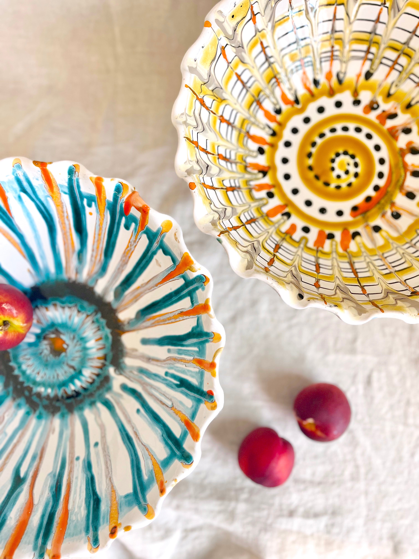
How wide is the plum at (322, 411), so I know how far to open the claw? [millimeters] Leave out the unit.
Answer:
57
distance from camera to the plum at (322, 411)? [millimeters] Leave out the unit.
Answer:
474
